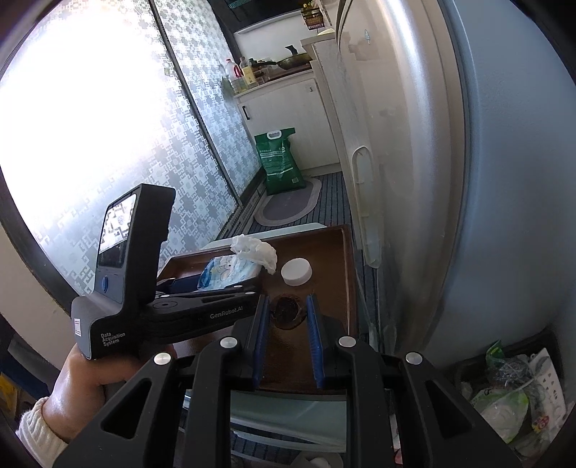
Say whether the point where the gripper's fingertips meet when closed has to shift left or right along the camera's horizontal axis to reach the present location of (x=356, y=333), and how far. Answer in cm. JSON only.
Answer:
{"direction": "right", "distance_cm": 4.7}

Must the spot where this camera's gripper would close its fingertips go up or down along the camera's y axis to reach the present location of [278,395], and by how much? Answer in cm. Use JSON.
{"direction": "down", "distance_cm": 7.4}

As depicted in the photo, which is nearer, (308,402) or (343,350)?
(343,350)

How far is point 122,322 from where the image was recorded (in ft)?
0.294

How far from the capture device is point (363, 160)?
0.506 meters

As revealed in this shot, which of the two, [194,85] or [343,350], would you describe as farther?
[194,85]

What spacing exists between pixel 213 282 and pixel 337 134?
459mm

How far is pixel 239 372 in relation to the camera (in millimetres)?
66

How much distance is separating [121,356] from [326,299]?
0.168 metres

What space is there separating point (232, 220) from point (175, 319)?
1035 mm

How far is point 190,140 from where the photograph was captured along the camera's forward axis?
85.1cm

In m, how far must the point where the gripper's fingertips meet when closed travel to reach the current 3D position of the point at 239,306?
0.042

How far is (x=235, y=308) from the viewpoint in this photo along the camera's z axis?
14.7cm

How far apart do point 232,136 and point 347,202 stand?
0.822 metres

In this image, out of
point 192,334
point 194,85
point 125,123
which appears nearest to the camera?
point 192,334

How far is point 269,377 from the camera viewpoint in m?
0.150

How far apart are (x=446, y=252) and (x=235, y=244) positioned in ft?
0.675

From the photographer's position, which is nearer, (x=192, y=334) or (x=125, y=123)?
(x=192, y=334)

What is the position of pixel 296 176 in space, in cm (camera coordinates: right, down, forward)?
(6.0, -42.6, 138.2)

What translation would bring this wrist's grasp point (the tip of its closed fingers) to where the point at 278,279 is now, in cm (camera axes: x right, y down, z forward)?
(-1.1, 0.3, 10.2)

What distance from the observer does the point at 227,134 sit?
1.203 metres

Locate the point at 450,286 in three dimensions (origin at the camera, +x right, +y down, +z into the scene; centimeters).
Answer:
(14.4, 3.8, 15.3)

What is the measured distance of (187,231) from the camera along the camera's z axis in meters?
0.810

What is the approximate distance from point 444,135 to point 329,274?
0.163 metres

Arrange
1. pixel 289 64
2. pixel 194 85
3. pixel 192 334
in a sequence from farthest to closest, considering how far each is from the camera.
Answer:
pixel 289 64, pixel 194 85, pixel 192 334

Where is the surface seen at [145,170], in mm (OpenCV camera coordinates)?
(-492, -250, 621)

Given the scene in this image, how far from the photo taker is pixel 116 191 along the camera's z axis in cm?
51.1
